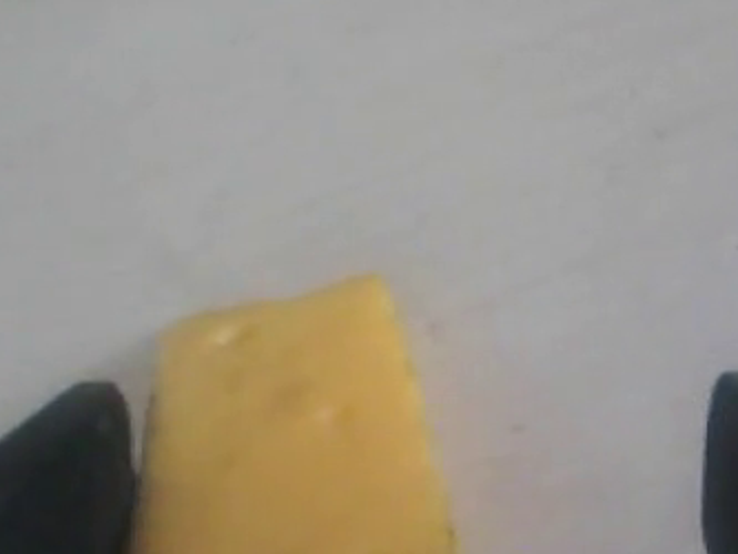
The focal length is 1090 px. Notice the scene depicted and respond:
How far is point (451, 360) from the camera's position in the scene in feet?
0.520

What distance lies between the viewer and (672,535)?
0.145 meters

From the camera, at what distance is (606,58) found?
17.5cm

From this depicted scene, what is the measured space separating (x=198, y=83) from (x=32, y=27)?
3.4 cm

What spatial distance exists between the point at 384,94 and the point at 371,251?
29mm

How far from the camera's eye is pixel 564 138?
170mm

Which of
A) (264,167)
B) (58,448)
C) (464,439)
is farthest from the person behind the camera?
(264,167)

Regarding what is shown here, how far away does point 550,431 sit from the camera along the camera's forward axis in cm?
15.2

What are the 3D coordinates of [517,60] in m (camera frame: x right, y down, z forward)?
(0.025, -0.036, 0.177)

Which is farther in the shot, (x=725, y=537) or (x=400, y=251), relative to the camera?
(x=400, y=251)

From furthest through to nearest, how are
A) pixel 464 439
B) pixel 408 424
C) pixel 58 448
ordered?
pixel 464 439 → pixel 408 424 → pixel 58 448

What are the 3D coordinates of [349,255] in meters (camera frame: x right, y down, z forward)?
(-0.003, -0.003, 0.168)

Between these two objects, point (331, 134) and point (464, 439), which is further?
point (331, 134)

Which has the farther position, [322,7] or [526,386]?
[322,7]

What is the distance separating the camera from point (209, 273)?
0.170 metres

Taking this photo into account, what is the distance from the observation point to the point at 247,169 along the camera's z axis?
177 millimetres

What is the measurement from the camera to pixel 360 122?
0.580 feet

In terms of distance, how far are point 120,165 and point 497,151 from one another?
6.2 centimetres

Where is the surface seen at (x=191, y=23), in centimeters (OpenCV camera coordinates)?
(-3.1, -4.4, 19.0)

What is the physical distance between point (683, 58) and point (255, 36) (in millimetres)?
72

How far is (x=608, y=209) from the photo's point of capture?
0.540 feet

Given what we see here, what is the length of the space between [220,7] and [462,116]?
0.160ft
